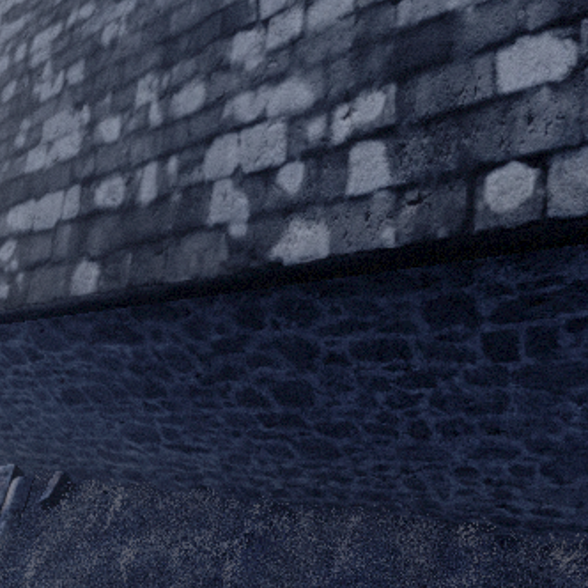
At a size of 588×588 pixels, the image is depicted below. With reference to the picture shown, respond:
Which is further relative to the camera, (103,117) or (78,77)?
(78,77)

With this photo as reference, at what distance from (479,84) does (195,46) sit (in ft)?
7.44

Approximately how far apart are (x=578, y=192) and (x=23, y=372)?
18.6 ft

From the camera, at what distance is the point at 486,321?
3066 millimetres

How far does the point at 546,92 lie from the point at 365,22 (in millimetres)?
1229

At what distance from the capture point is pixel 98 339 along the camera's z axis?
5105 mm

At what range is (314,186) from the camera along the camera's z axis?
10.8 ft

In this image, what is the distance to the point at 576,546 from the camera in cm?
373

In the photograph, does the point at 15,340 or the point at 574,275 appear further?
the point at 15,340

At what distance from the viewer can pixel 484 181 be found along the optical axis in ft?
8.64

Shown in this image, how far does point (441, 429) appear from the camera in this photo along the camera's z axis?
12.2ft

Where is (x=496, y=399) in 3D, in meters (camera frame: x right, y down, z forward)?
(1.26, 0.66, 3.34)

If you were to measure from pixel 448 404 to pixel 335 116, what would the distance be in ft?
6.22

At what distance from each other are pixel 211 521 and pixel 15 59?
489 centimetres

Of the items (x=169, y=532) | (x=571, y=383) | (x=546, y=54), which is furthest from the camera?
(x=169, y=532)

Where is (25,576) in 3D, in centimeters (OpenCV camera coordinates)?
(-275, 296, 599)

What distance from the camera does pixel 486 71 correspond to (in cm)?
279

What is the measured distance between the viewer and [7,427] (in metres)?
7.33

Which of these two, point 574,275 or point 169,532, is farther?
point 169,532

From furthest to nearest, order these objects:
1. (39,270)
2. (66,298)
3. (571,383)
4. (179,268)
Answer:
(39,270) > (66,298) > (179,268) > (571,383)

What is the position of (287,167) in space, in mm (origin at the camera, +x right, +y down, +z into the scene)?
(-15, -729, 3468)

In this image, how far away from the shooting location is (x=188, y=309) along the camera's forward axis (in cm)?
427

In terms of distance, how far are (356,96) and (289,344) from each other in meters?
1.66
